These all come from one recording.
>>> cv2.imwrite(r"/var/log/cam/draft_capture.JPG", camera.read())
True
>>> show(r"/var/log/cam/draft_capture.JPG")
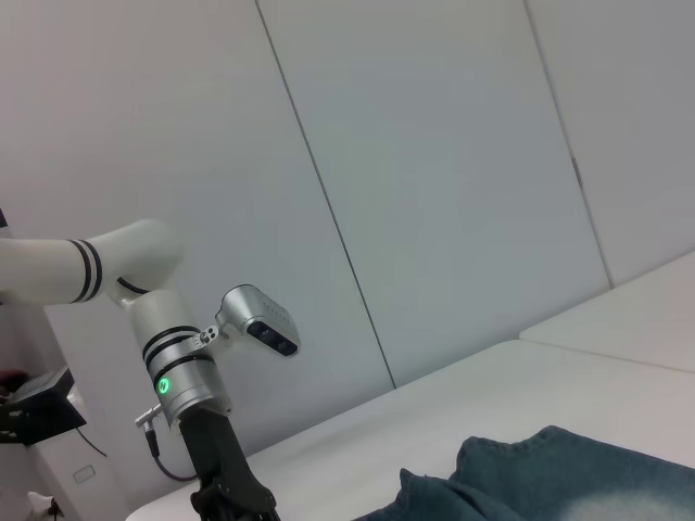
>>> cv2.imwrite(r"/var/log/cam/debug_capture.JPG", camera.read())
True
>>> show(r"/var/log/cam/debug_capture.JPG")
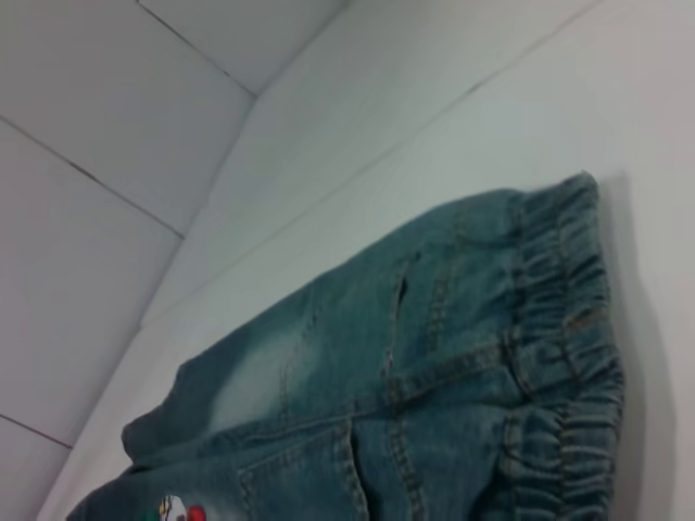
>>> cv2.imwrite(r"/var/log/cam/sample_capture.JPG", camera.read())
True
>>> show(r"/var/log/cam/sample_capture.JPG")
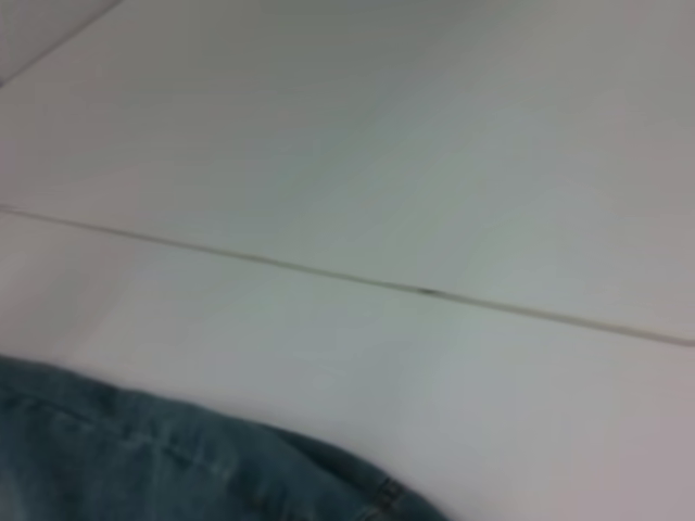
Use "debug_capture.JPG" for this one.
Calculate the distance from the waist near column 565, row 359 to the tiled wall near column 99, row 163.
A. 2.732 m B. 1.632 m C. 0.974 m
C
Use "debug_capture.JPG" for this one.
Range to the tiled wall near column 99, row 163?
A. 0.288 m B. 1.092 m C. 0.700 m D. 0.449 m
B
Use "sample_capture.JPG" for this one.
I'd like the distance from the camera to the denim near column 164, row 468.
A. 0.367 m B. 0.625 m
A
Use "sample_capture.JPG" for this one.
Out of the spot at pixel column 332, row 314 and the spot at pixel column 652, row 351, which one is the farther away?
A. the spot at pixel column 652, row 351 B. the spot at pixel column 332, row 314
B
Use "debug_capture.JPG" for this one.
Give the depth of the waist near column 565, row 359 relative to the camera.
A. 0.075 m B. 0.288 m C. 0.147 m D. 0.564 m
B
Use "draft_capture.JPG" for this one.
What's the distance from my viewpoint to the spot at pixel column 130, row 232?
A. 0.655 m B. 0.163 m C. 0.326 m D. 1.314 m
A
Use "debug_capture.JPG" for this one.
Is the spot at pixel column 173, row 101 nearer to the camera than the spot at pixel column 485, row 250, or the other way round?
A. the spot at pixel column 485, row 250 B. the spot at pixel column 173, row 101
A
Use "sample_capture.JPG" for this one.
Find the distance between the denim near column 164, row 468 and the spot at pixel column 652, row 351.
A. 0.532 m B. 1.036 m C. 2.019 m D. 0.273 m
D
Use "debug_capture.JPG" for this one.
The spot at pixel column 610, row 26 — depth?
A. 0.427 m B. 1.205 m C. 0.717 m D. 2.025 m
A
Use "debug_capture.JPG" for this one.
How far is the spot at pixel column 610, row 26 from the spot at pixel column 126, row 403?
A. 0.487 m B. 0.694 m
B
